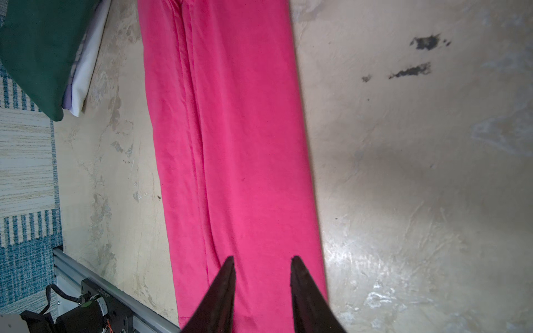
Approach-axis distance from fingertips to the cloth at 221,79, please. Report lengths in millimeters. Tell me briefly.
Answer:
Looks like 162mm.
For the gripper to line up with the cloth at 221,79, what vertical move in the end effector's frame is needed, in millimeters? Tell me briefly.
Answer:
Looks like 74mm up.
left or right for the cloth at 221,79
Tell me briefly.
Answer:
Hmm, left.
